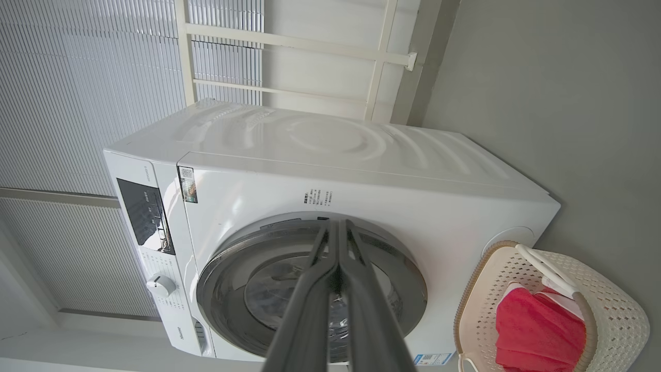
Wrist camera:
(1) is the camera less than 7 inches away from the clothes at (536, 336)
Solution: no
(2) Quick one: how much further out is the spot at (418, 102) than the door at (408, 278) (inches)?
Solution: 25.9 inches
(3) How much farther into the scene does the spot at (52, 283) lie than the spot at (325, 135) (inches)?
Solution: 56.3 inches
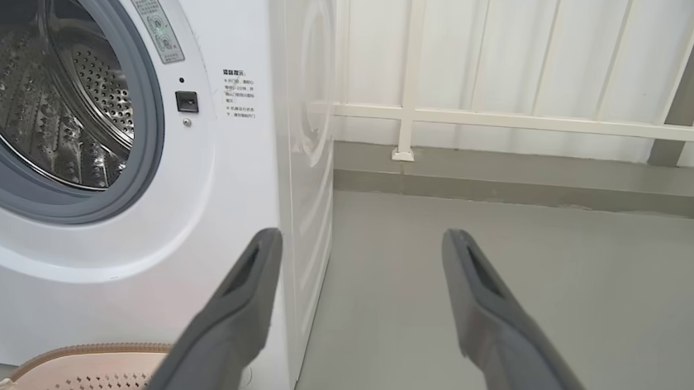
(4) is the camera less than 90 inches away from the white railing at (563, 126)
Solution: yes
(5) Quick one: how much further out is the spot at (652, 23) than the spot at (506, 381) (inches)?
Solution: 45.4 inches
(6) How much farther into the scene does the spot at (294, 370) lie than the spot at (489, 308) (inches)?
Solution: 21.3 inches
